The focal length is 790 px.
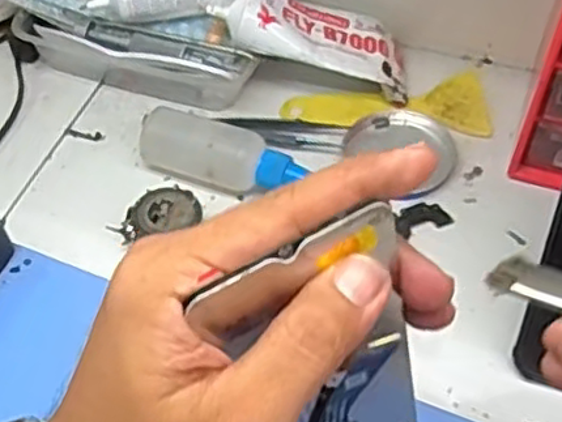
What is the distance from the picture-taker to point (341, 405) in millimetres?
283

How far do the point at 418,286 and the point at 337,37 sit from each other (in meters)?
0.277

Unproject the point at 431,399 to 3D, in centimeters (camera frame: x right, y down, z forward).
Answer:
(7.1, 9.0, 38.5)

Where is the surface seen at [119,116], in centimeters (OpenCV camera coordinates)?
(-10.5, -6.1, 51.0)

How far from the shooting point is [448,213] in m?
0.458

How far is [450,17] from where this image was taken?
0.529 m

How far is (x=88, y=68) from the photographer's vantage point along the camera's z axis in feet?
1.722

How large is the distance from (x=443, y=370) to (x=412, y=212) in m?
0.098

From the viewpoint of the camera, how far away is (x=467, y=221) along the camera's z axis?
45.4 centimetres

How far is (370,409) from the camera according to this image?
297 millimetres

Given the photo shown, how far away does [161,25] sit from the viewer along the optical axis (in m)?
0.508

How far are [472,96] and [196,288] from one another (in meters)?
0.335

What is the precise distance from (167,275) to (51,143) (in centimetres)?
29.6

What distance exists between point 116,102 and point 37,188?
8.5 centimetres

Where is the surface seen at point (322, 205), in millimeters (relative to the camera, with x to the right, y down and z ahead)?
(12, -1, 232)

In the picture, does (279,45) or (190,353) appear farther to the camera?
(279,45)

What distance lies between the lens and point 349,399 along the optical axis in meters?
0.283

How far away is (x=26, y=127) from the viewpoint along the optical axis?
0.497 metres

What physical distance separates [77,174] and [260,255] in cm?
27.8
